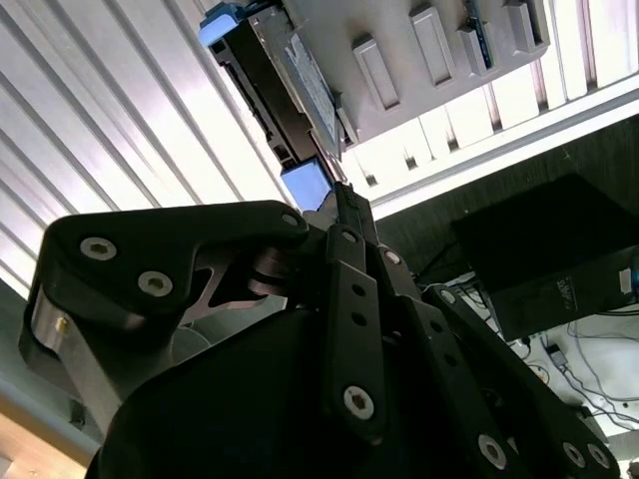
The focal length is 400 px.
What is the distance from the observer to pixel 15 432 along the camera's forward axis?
24.40 inches

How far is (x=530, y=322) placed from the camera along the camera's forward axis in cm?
110.4

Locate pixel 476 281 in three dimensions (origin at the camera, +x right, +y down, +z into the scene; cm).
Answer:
(47.0, 13.3, 116.9)

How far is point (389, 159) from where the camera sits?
0.362 metres

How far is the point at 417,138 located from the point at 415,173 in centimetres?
3.4

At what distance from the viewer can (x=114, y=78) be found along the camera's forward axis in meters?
0.324

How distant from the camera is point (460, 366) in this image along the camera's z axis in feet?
0.271

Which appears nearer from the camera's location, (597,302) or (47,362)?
(47,362)

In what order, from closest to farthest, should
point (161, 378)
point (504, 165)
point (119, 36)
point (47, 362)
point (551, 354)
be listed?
point (161, 378)
point (47, 362)
point (119, 36)
point (504, 165)
point (551, 354)

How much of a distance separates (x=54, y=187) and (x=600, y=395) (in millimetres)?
2061

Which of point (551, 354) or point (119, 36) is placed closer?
point (119, 36)

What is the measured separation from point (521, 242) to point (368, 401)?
3.973 feet

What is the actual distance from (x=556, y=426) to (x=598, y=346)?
1803 millimetres

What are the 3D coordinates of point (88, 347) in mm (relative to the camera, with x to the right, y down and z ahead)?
(-41, 20, 71)

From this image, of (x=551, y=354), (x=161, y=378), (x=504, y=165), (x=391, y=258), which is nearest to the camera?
(x=161, y=378)

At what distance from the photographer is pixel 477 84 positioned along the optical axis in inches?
12.47

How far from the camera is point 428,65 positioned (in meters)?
0.303

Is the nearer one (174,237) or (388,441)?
(388,441)

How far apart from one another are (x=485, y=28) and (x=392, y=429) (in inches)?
11.49

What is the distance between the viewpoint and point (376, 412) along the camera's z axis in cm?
6.5

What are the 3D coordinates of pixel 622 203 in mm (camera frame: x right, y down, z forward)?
(1009, -113, 1296)

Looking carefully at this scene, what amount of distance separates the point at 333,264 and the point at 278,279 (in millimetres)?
21

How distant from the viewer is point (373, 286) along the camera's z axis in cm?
9.7
